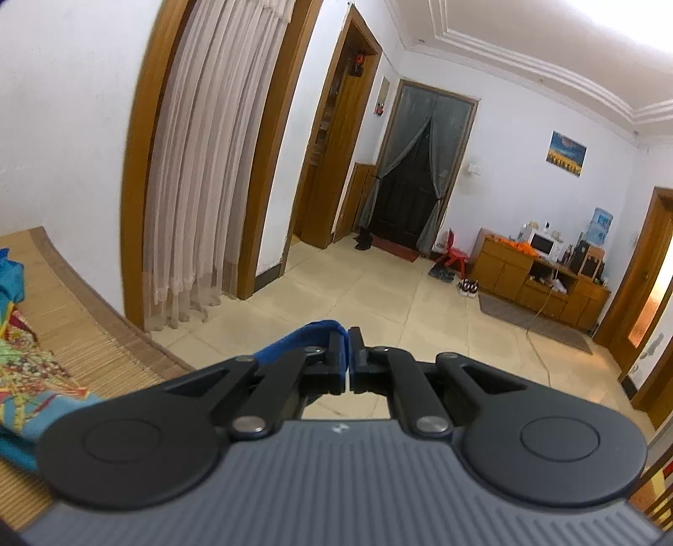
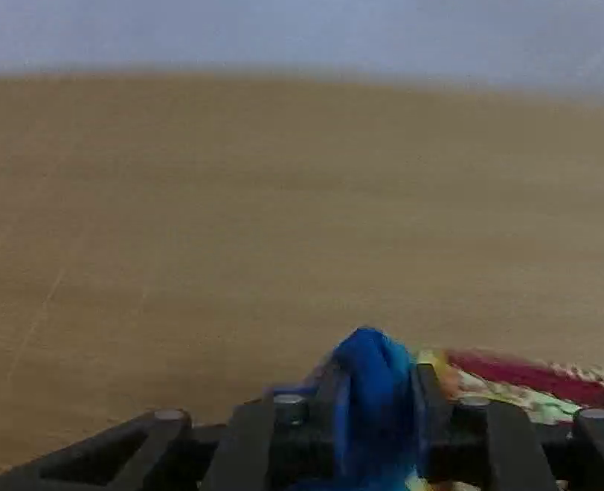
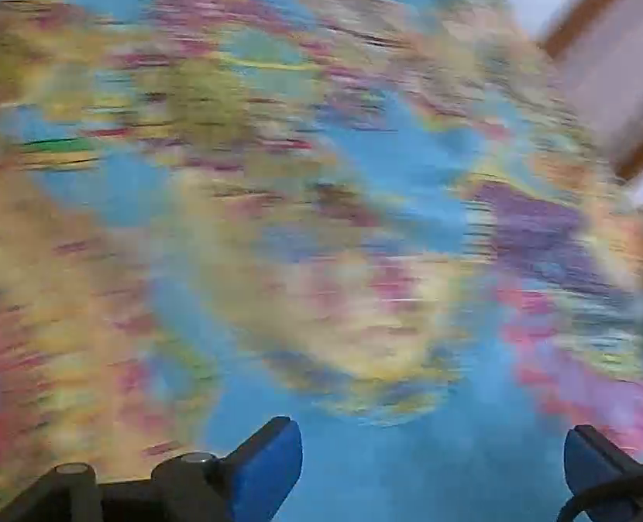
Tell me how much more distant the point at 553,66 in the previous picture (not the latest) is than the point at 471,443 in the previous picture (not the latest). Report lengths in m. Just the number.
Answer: 0.396
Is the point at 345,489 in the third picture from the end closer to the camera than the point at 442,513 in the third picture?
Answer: Yes.
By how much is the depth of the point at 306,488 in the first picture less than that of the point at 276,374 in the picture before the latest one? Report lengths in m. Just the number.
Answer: 0.267
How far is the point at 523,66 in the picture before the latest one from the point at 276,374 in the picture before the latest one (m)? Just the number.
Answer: 0.381
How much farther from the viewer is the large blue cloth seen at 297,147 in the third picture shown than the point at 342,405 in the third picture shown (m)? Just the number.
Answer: 0.101
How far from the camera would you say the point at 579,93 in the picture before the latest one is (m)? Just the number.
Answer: 0.504
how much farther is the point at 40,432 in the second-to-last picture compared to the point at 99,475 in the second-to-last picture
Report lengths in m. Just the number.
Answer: 0.195
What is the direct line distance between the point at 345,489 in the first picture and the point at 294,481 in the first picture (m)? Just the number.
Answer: 0.008
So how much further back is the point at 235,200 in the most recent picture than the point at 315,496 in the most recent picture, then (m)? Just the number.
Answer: 0.090
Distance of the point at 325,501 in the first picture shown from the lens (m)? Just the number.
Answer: 0.040
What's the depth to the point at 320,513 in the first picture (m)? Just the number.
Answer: 0.038
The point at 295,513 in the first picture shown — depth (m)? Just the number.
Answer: 0.038
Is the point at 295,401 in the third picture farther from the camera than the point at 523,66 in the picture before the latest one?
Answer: No.
